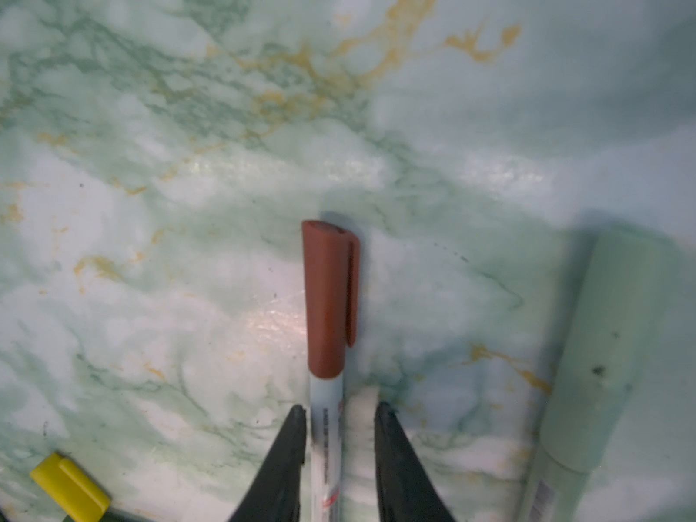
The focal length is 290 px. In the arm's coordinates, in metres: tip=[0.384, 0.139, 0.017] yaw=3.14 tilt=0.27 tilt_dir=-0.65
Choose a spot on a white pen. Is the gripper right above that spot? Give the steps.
White pen: pixel (326, 456)
Spot straight below the gripper: (336, 419)
Error right in the image ≈ -0.002 m
Error up in the image ≈ -0.009 m
Image right, in the arm's axes = (cos(yaw), sin(yaw)) = (cos(3.14), sin(3.14)) = (-1.000, 0.002)
Image up, in the arm's axes = (-sin(yaw), cos(yaw)) = (-0.002, -1.000)
Move = error right × image right + error up × image up = -0.002 × (-1.000, 0.002) + (-0.009) × (-0.002, -1.000) = (0.002, 0.009) m
Goal = tip + move = (0.384, 0.139) + (0.002, 0.009) = (0.386, 0.148) m
Length of the move = √(0.002² + 0.009²) = 0.009 m
Lined up (within 0.02 m)? 0.009 < 0.02, so yes
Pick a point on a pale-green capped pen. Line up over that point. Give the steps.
Pale-green capped pen: pixel (603, 362)
Spot straight below the gripper: (336, 419)
Error right in the image ≈ 0.063 m
Error up in the image ≈ 0.035 m
Image right, in the arm's axes = (cos(yaw), sin(yaw)) = (cos(3.14), sin(3.14)) = (-1.000, 0.002)
Image up, in the arm's axes = (-sin(yaw), cos(yaw)) = (-0.002, -1.000)
Move = error right × image right + error up × image up = 0.063 × (-1.000, 0.002) + 0.035 × (-0.002, -1.000) = (-0.063, -0.035) m
Goal = tip + move = (0.384, 0.139) + (-0.063, -0.035) = (0.321, 0.104) m
Length of the move = √((-0.063)² + (-0.035)²) = 0.072 m
Lined up already (within 0.02 m)? 0.072 ≥ 0.02, so no
